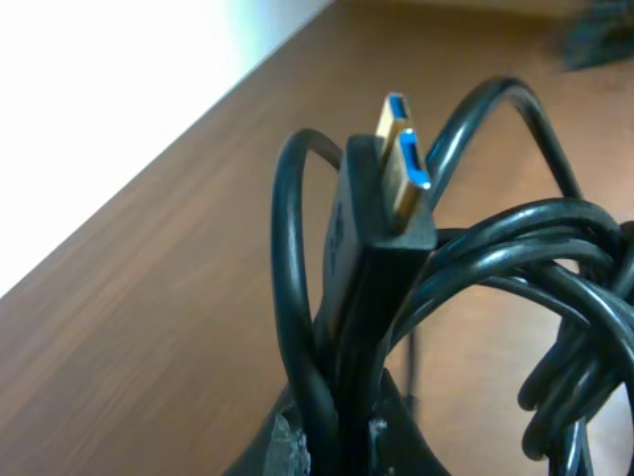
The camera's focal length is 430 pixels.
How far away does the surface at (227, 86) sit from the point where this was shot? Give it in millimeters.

The surface at (227, 86) has a depth from the camera of 726 mm.

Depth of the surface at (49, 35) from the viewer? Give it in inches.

From the lens, the surface at (49, 35) is about 19.3 in away.

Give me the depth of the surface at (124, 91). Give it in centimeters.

In camera coordinates, the surface at (124, 91) has a depth of 58.4 cm.

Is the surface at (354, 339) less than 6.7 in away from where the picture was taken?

yes

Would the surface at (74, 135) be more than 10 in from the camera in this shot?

yes

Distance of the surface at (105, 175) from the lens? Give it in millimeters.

From the lens, the surface at (105, 175) is about 602 mm away.

